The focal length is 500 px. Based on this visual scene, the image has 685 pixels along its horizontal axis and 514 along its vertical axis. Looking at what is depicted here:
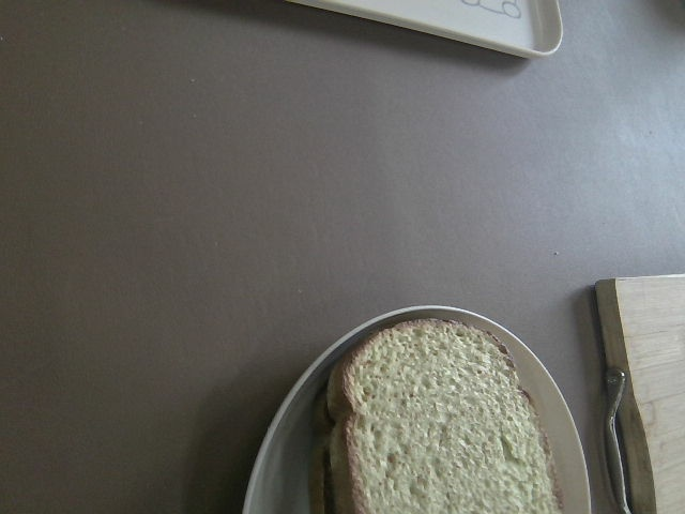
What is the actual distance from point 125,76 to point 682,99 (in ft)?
1.630

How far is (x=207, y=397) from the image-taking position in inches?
8.68

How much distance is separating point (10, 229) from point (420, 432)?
186 mm

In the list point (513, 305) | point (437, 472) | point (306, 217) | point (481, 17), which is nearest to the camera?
point (437, 472)

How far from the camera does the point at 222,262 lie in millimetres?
235

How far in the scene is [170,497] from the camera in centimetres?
20.6

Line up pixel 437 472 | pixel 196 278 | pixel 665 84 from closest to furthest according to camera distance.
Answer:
pixel 437 472 < pixel 196 278 < pixel 665 84

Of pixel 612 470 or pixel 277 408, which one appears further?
pixel 612 470

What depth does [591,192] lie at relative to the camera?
14.92 inches

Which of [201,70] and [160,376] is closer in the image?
[160,376]

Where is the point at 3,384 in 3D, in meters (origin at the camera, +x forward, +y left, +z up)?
(0.187, 0.128, -0.047)

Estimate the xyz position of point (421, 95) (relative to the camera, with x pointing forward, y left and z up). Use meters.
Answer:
(0.314, -0.049, 0.104)

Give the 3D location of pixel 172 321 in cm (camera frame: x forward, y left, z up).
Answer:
(22.0, 7.5, -2.7)

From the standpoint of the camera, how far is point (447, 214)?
1.007ft

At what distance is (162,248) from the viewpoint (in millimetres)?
223

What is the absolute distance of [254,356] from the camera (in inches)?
9.20

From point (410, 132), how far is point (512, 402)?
16.5cm

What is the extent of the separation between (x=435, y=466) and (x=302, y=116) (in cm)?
18.6

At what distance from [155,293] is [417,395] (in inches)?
4.85

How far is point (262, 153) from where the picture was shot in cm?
25.5

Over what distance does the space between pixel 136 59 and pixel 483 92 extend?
223mm

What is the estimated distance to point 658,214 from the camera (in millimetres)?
417

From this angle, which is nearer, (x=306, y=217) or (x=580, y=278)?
(x=306, y=217)
